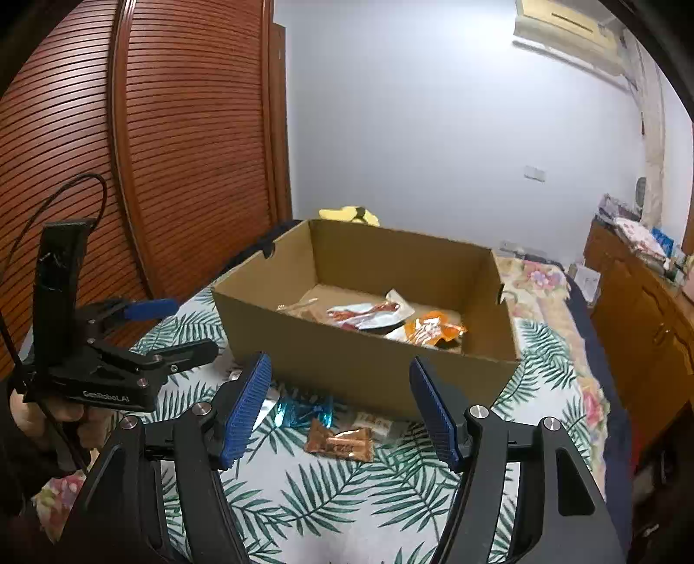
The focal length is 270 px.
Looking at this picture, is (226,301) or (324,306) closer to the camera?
(226,301)

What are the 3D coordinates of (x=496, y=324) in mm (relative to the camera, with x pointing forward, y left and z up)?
(254, -171, -40)

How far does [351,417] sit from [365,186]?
6.644 feet

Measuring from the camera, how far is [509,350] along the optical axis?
0.201m

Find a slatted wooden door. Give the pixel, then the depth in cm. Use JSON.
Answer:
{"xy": [174, 152], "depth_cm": 66.1}

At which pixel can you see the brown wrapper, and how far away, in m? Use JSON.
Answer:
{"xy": [341, 443], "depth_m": 0.231}

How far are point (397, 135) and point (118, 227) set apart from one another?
184.3cm

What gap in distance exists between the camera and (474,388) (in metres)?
0.203

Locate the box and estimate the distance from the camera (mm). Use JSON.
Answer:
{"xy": [369, 369], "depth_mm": 235}

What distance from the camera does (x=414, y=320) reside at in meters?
0.381

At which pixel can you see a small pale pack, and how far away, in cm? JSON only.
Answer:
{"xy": [373, 423], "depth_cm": 25.2}

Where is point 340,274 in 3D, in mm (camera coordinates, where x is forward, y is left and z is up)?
(480, -1, 24)

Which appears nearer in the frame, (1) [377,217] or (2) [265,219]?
(2) [265,219]

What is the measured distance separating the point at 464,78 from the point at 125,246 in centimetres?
213.6

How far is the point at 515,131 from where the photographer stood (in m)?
1.332

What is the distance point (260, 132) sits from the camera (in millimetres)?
1020

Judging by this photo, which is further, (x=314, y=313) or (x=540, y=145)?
(x=540, y=145)

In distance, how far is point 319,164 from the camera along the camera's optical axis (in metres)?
2.082

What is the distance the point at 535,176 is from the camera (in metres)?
1.427

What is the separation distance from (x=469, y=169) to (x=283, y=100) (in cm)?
156.3

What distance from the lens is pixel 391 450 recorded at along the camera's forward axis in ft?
0.779
